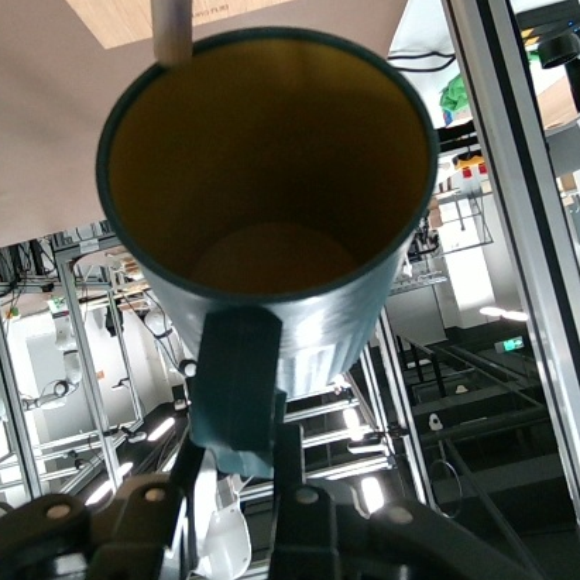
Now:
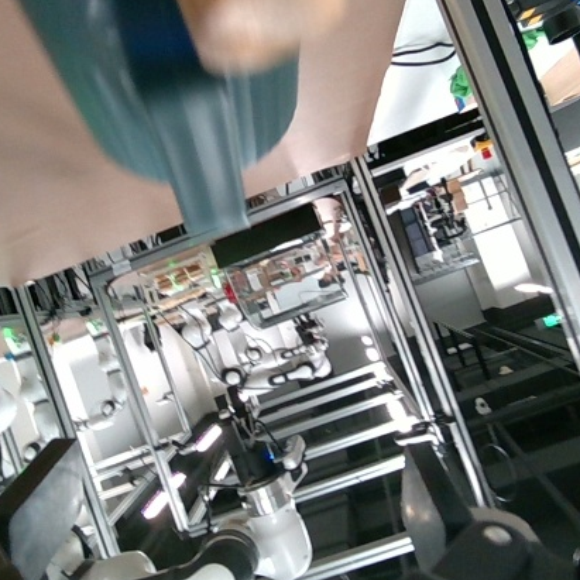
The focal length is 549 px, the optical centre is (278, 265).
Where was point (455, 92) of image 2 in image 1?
[444, 105]
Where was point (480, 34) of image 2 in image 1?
[482, 37]
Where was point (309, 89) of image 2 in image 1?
hidden
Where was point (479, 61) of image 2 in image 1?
[477, 65]
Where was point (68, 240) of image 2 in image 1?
[35, 209]
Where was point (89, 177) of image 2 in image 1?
[63, 145]
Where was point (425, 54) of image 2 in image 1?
[419, 61]
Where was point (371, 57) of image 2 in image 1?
hidden
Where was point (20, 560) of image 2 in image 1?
on the gripper
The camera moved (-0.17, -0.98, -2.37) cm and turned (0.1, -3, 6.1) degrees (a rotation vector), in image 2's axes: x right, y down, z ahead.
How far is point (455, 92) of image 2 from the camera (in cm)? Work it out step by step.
Match in image 1: (444, 105)
Lens distortion: small
Corrected for the turn = (444, 105) rotated by (-0.1, 3, -6.1) degrees = (457, 85)
Parallax in y = 85 - 92 = -7 px, too small to triangulate
Depth by eye ≈ 129.1 cm
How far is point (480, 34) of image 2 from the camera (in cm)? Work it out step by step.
Match in image 1: (482, 37)
Lens distortion: small
Corrected for the turn = (482, 37) rotated by (-0.1, 3, -6.1) degrees = (489, 11)
Parallax in y = 11 - 34 = -23 px
Pixels from centre = 11 - 265 = -254 px
Depth = (focal length · move down - pixels from centre · move ahead) / parallax = (549 · (-0.98) - (-254) · (-2.37)) / (-23) = (-538.02 - 601.98) / (-23) = -1140 / (-23) = 49.6 cm
